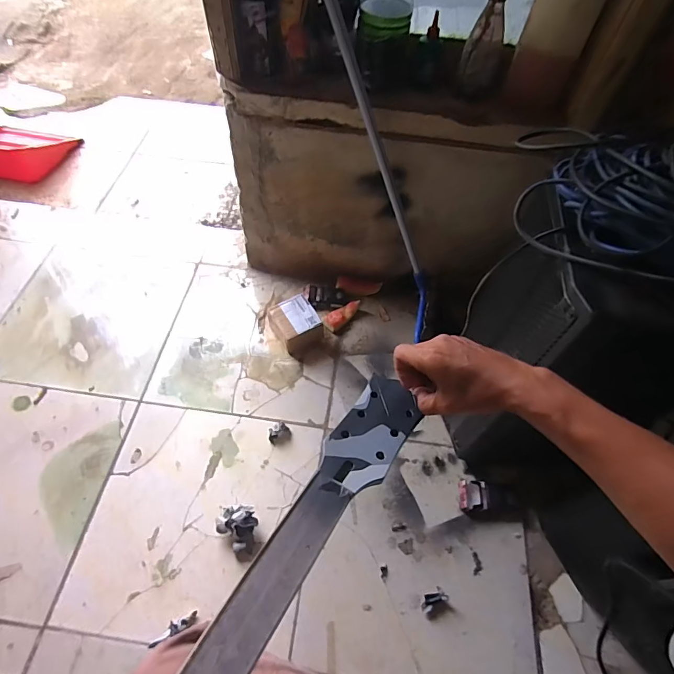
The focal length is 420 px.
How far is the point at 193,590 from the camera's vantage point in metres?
0.703

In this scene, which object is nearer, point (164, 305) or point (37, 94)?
point (164, 305)

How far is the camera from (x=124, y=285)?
105.6 centimetres

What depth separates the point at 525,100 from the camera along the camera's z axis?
71.2cm

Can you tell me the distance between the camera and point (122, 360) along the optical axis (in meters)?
0.936

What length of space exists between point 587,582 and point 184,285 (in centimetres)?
104.1

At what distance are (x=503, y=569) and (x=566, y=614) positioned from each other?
11.7 centimetres

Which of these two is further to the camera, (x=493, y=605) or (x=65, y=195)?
(x=65, y=195)

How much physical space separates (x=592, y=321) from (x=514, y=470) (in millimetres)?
460

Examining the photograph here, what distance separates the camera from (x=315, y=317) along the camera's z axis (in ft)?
3.095

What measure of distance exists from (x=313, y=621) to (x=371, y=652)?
4.14 inches

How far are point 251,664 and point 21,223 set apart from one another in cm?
128.8

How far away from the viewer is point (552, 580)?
742mm

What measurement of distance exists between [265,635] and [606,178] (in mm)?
559

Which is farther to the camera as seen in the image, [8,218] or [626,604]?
[8,218]

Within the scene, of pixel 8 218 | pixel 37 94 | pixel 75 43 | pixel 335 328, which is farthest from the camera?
pixel 75 43

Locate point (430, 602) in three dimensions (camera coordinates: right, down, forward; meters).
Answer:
(0.161, 0.455, 0.714)

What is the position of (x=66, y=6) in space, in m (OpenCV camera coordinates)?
(-1.232, -1.506, 1.893)

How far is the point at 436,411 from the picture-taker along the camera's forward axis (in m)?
0.453

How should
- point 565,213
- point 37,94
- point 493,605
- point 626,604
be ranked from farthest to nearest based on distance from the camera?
1. point 37,94
2. point 493,605
3. point 626,604
4. point 565,213

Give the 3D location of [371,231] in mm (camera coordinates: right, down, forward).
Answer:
(78, -242, 951)

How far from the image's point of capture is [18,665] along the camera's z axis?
644 mm

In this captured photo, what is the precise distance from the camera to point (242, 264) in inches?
43.22
